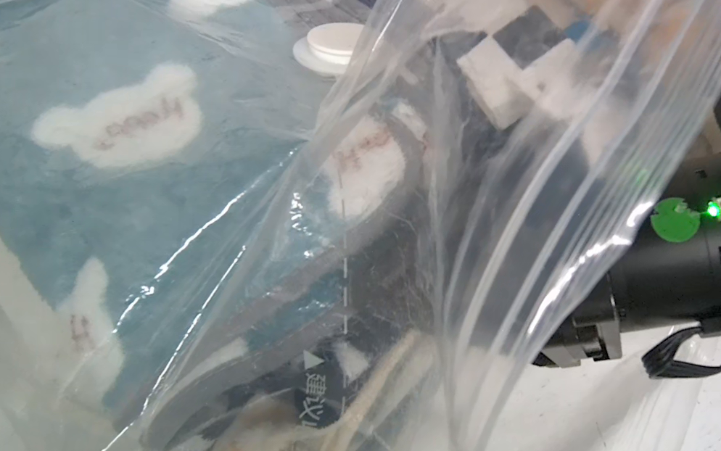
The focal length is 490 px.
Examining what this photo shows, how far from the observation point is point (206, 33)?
0.228m

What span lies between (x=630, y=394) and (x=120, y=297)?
26.2 centimetres

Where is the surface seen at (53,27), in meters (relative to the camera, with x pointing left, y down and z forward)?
(0.127, -0.080, 0.244)

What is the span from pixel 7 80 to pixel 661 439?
359 millimetres

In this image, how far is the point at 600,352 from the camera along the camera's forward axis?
17.3cm

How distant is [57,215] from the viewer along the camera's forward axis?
21.1cm

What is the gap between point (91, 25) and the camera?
0.239 metres

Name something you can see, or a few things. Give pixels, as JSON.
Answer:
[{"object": "slippery vacuum bag", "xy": [571, 14]}]

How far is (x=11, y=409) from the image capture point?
300mm

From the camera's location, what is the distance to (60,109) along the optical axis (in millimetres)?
222

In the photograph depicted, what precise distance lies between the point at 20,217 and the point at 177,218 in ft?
0.228

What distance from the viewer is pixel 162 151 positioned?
7.96 inches

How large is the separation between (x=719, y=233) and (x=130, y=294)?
0.665 ft

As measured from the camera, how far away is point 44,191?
0.215 meters

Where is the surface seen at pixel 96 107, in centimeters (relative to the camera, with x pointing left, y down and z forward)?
(9.8, -4.3, 21.7)
